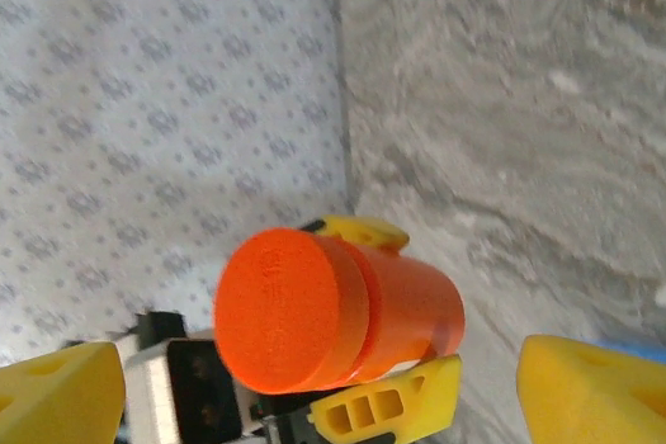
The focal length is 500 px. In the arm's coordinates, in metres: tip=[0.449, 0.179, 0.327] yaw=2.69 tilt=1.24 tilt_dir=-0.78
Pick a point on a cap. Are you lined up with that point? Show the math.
Cap: at (282, 313)
Spot straight below the gripper: right of the picture
Gap right in the picture ≈ -0.057 m
Gap up in the picture ≈ -0.015 m
Picture right, in the arm's axes = (cos(yaw), sin(yaw)) = (cos(2.69), sin(2.69)) = (-0.900, 0.436)
Picture up, in the arm's axes = (-sin(yaw), cos(yaw)) = (-0.436, -0.900)
Move = gap right · picture right + gap up · picture up = -0.057 · (-0.900, 0.436) + (-0.015) · (-0.436, -0.900) = (0.058, -0.011) m
Goal = tip + move = (0.449, 0.179) + (0.058, -0.011) = (0.507, 0.168) m
Length of the move = √(0.058² + (-0.011)²) = 0.059 m
Lined up (within 0.02 m)? 0.059 ≥ 0.02, so no
